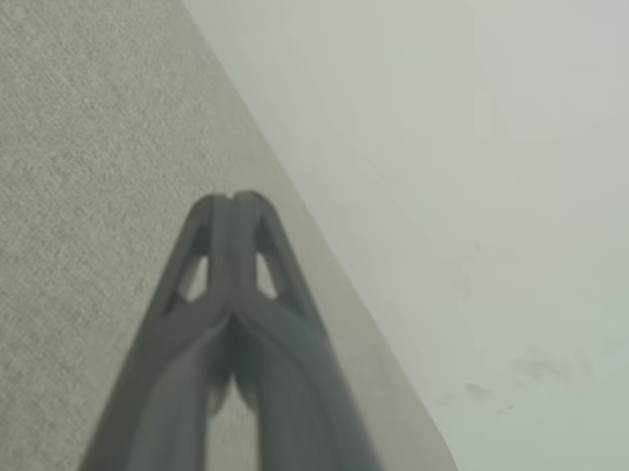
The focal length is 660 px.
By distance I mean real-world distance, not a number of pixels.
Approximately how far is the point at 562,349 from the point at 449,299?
0.177m

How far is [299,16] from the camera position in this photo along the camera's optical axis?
0.619m

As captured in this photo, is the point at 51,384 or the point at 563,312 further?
the point at 563,312

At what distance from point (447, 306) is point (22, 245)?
0.716 metres

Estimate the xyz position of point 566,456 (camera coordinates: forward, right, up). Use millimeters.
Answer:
(1076, 384, -336)

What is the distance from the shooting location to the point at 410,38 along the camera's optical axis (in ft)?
2.067

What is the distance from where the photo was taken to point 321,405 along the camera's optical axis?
7.0 cm

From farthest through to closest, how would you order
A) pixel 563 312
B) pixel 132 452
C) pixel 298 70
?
pixel 563 312 > pixel 298 70 > pixel 132 452

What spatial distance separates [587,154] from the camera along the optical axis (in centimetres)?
71.3

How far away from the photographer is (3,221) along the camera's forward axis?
0.678 feet

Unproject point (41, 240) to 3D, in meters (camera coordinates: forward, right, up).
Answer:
(0.220, -0.093, -0.002)

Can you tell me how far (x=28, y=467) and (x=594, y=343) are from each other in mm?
840

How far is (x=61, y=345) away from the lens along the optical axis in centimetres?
21.8

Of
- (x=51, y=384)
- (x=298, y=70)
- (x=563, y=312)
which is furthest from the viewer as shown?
(x=563, y=312)

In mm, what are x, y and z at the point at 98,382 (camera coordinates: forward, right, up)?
(229, -75, -51)

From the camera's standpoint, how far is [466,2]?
60.5 cm

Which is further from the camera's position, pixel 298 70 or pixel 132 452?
pixel 298 70

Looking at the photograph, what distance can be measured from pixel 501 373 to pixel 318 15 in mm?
581

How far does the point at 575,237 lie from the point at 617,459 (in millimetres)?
468

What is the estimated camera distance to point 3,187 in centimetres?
21.0

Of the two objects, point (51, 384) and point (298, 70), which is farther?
point (298, 70)

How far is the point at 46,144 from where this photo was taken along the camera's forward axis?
0.770 ft

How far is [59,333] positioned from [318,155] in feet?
1.733
